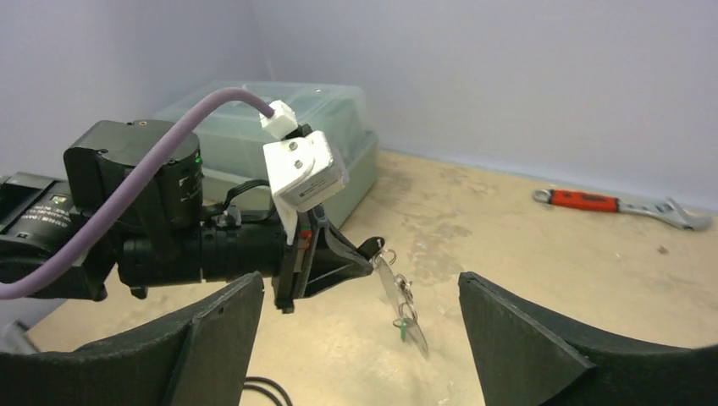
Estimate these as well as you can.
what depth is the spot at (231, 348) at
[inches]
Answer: 4.4 in
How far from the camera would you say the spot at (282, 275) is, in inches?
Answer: 11.1 in
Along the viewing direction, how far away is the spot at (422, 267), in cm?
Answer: 59.5 cm
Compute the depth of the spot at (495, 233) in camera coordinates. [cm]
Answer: 62.6 cm
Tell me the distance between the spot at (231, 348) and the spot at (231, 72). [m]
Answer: 0.906 m
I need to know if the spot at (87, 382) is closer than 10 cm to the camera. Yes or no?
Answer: Yes
